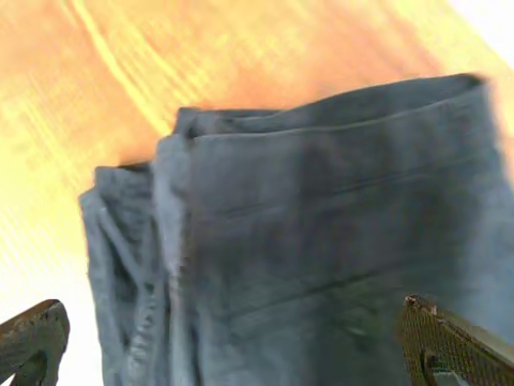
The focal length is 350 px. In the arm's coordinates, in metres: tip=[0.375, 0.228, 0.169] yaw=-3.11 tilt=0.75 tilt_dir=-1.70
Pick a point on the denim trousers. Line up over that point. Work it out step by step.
Denim trousers: pixel (306, 212)
Where the gripper would land: (195, 302)
Error right in the picture: about 0.081 m
Error up in the picture: about 0.067 m
Picture right, in the arm's axes = (cos(yaw), sin(yaw)) = (cos(-3.11), sin(-3.11)) = (-1.000, -0.032)
Picture up, in the arm's axes = (-sin(yaw), cos(yaw)) = (0.032, -1.000)
Move = error right * picture right + error up * picture up = 0.081 * (-1.000, -0.032) + 0.067 * (0.032, -1.000) = (-0.079, -0.070) m
Goal = tip + move = (0.375, 0.228) + (-0.079, -0.070) = (0.296, 0.158) m
Length of the move = sqrt((-0.079)^2 + (-0.070)^2) = 0.106 m
Lined up before moving (within 0.02 m)? 0.106 >= 0.02, so no
